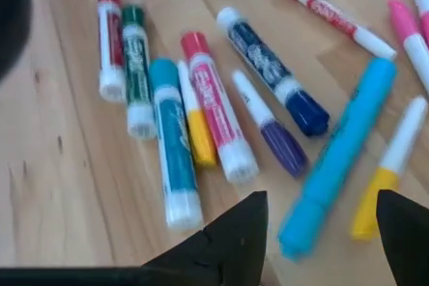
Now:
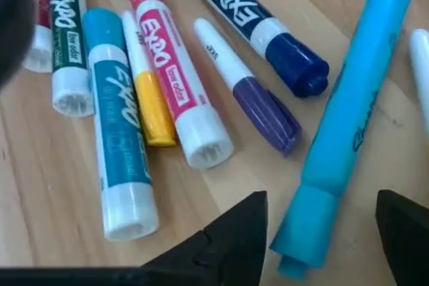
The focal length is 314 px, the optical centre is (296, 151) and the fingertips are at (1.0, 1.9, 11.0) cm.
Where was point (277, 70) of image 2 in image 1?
[293, 115]
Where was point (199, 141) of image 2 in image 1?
[235, 164]
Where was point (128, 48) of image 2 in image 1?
[181, 88]
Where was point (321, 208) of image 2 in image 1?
[316, 215]
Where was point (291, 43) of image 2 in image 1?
[304, 99]
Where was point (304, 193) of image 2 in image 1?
[304, 205]
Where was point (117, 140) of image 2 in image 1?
[176, 159]
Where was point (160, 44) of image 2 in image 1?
[208, 90]
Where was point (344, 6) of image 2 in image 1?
[346, 70]
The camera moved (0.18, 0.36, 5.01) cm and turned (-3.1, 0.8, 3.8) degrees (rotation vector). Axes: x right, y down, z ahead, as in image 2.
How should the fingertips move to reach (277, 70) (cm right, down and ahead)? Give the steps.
In image 1: (293, 115)
Lens distortion: small
Corrected for the turn = (293, 115) rotated by (3.1, -0.8, -3.8) degrees = (286, 98)
Disparity in y = 98 - 70 = 28 px
Pixels from centre = 98 - 151 = -53 px
Depth = (focal length * move down - pixels from centre * move ahead) / disparity = (314 * 0.36 - (-53) * 5.01) / 28 = (113.04 - (-265.53)) / 28 = 378.57 / 28 = 13.5 cm
Right of the camera = (x - centre x) * depth / focal length = (277 - 296) * 13.5 / 314 = -0.8 cm
Down from the camera = (y - centre y) * depth / focal length = (70 - 151) * 13.5 / 314 = -3.5 cm
Offset = (right, down, depth) - fingertips = (-0.8, -3.5, 13.5) - (1.0, 1.9, 11.0) = (-1.8, -5.4, 2.5) cm
Is that point where the fingertips would close? no
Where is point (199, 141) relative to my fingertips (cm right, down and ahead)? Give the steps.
In image 1: (235, 164)
Lens distortion: small
Corrected for the turn = (235, 164) rotated by (3.1, -0.8, -3.8) degrees = (231, 151)
Disparity in x = 231 - 199 = 32 px
Pixels from centre = 231 - 296 = -65 px
Depth = (focal length * move right - pixels from centre * move ahead) / disparity = (314 * 0.18 - (-65) * 5.01) / 32 = (56.52 - (-325.65)) / 32 = 382.17 / 32 = 11.9 cm
Right of the camera = (x - centre x) * depth / focal length = (199 - 296) * 11.9 / 314 = -3.7 cm
Down from the camera = (y - centre y) * depth / focal length = (141 - 151) * 11.9 / 314 = -0.4 cm
Offset = (right, down, depth) - fingertips = (-3.7, -0.4, 11.9) - (1.0, 1.9, 11.0) = (-4.7, -2.3, 0.9) cm
Is that point where the fingertips would close? no
